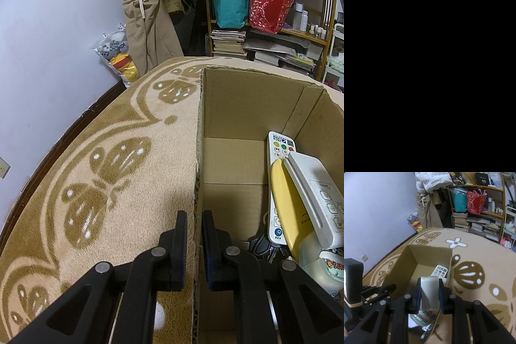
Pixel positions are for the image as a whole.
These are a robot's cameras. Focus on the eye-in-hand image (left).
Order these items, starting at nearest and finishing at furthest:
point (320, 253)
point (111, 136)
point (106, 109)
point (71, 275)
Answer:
point (320, 253), point (71, 275), point (111, 136), point (106, 109)

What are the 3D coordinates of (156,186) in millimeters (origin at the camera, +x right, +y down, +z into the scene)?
(-20, 18, 233)

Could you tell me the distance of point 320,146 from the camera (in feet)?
0.488

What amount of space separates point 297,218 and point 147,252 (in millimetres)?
139

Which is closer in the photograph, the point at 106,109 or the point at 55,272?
the point at 55,272

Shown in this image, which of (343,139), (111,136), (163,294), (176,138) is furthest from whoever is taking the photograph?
(111,136)

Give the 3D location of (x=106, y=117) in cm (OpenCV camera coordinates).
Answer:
(-13.6, -11.1, 34.7)

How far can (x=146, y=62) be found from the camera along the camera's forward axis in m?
0.912

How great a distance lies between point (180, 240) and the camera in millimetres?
86

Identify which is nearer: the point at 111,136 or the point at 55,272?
the point at 55,272

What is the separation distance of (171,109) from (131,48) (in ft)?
2.672

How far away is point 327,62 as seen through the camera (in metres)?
0.555

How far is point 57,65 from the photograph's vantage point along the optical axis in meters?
0.708

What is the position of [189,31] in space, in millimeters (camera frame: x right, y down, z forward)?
(82, -872, 876)

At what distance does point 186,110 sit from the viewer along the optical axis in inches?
12.01

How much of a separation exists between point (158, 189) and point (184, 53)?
3.422 ft

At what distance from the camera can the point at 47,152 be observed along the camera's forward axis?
892 mm

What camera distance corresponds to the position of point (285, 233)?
13.3 centimetres

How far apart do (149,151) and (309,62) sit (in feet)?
3.459

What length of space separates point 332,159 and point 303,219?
6.9 centimetres

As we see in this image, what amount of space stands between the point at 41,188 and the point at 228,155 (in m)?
0.327

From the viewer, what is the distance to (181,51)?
881 millimetres
